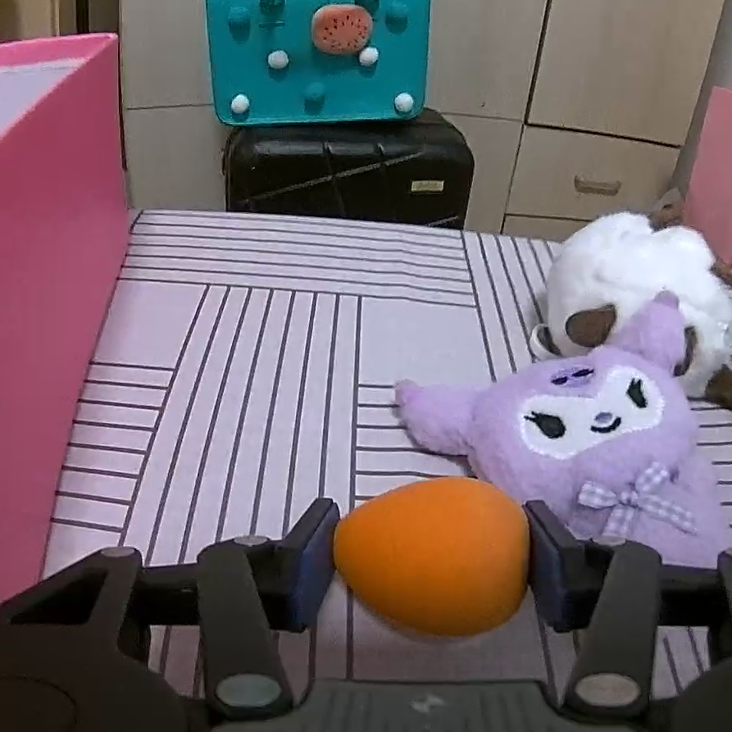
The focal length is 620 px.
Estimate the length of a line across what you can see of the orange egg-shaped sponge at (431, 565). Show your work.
Physical size ≈ 3.7 cm
Edge pixels: (431, 480), (431, 634)
Size in the image = 634 - 480 = 154 px
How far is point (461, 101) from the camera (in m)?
0.989
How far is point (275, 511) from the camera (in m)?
0.186
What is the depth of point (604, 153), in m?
1.095
